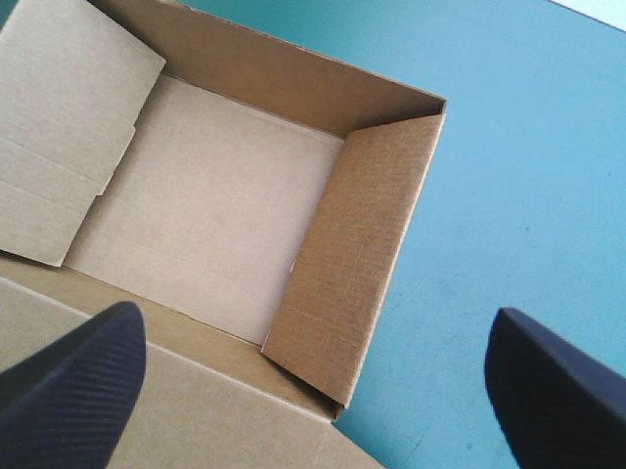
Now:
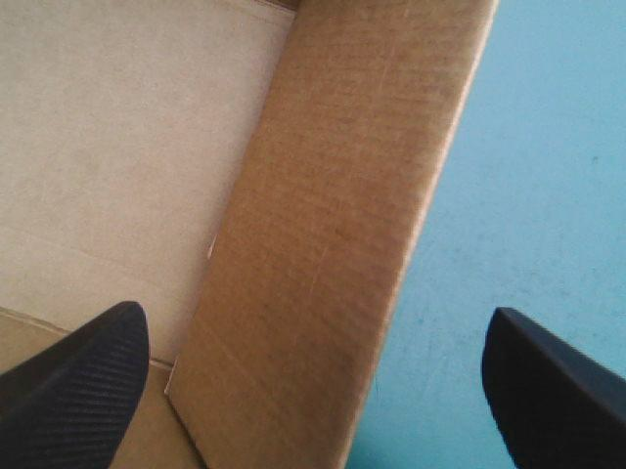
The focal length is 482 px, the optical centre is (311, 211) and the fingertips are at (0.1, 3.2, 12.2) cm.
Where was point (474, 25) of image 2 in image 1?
[430, 140]
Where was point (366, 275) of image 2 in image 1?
[382, 251]
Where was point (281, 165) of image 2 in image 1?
[336, 213]
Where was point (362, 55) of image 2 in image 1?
[380, 156]
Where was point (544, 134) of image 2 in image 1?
[493, 213]
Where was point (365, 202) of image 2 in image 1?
[382, 220]
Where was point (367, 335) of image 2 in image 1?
[382, 276]
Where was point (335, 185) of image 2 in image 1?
[366, 216]
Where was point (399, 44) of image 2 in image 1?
[398, 150]
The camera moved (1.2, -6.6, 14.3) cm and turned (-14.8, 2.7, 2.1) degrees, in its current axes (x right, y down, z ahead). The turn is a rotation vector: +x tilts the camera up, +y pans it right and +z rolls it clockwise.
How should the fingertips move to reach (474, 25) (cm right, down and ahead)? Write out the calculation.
In image 1: (430, 140)
Lens distortion: small
Without the rotation = (430, 140) rotated by (14.8, -2.7, -2.1) degrees = (409, 2)
Disparity in x = 409 - 474 = -65 px
Pixels from centre = 409 - 311 = 98 px
Depth = (focal length * move right - pixels from centre * move ahead) / disparity = (482 * 1.2 - 98 * 14.3) / (-65) = (578.4 - 1401.4) / (-65) = -823 / (-65) = 12.7 cm
Right of the camera = (x - centre x) * depth / focal length = (474 - 311) * 12.7 / 482 = 4.3 cm
Down from the camera = (y - centre y) * depth / focal length = (25 - 211) * 12.7 / 482 = -4.9 cm
From the fingertips = (right, down, depth) - fingertips = (4.3, -4.9, 12.7) - (0.1, 3.2, 12.2) = (4.2, -8.1, 0.5) cm
Between the fingers? no
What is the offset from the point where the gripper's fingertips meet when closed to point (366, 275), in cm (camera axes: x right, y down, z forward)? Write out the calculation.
In image 1: (382, 251)
Lens distortion: small
Without the rotation = (382, 251) rotated by (14.8, -2.7, -2.1) degrees = (359, 123)
Disparity in y = 123 - 275 = -152 px
Pixels from centre = 123 - 211 = -88 px
Depth = (focal length * move down - pixels from centre * move ahead) / disparity = (482 * (-6.6) - (-88) * 14.3) / (-152) = (-3181.2 - (-1258.4)) / (-152) = -1922.8 / (-152) = 12.7 cm
Right of the camera = (x - centre x) * depth / focal length = (366 - 311) * 12.7 / 482 = 1.4 cm
Down from the camera = (y - centre y) * depth / focal length = (275 - 211) * 12.7 / 482 = 1.7 cm
From the fingertips = (right, down, depth) - fingertips = (1.4, 1.7, 12.7) - (0.1, 3.2, 12.2) = (1.3, -1.5, 0.5) cm
Between the fingers? maybe
